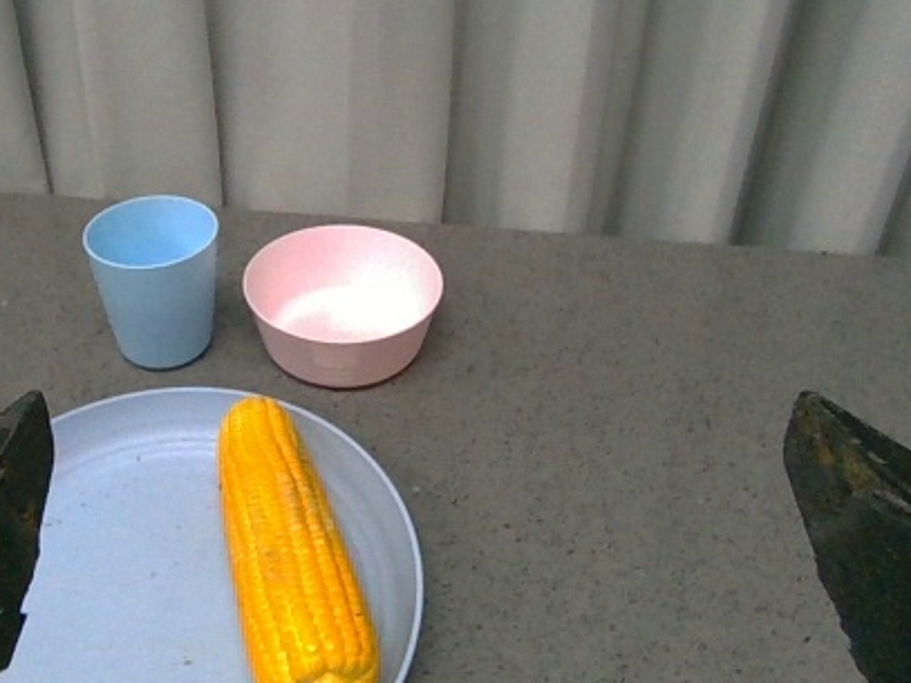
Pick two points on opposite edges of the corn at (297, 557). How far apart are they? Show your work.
True span ≈ 4.7 cm
Edge pixels: (233, 576), (343, 544)
Apparent span = √((343 - 233)² + (576 - 544)²) = 115 px
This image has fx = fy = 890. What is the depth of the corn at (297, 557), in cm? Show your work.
Depth = focal length · true span / apparent span = 890 · 4.7 / 115 = 36.4 cm
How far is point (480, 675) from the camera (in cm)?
36.9
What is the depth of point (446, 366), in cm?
53.8
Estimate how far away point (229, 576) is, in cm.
40.6
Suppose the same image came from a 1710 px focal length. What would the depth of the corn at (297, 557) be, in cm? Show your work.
Depth = focal length · true span / apparent span = 1710 · 4.7 / 115 = 69.9 cm
